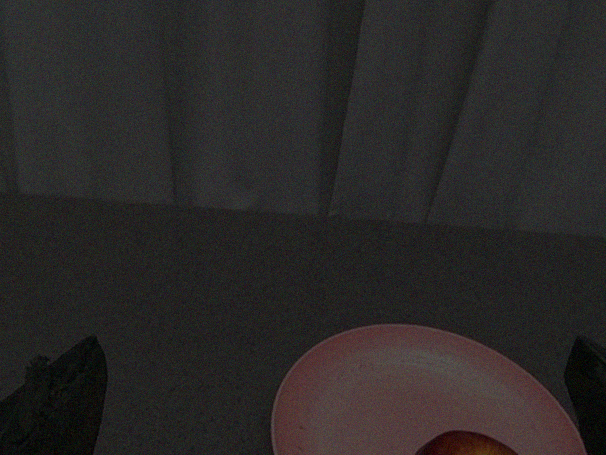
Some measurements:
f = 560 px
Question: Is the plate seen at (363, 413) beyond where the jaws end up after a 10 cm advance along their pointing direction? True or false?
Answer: True

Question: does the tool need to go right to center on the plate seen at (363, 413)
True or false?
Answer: True

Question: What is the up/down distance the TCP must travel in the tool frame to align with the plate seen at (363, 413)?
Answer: Down 26.1 cm

